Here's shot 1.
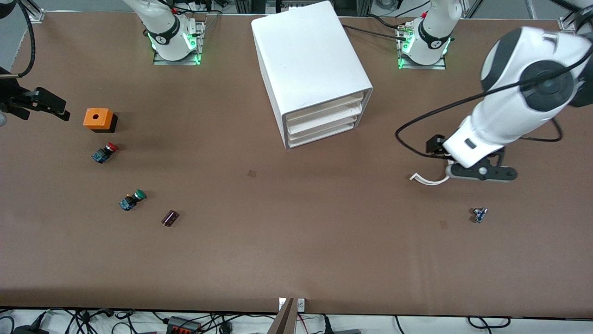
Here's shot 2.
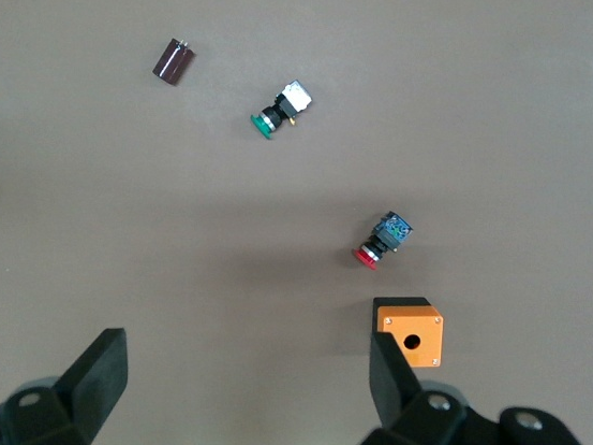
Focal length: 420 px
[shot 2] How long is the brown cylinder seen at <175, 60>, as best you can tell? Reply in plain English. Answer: Roughly 5 cm.
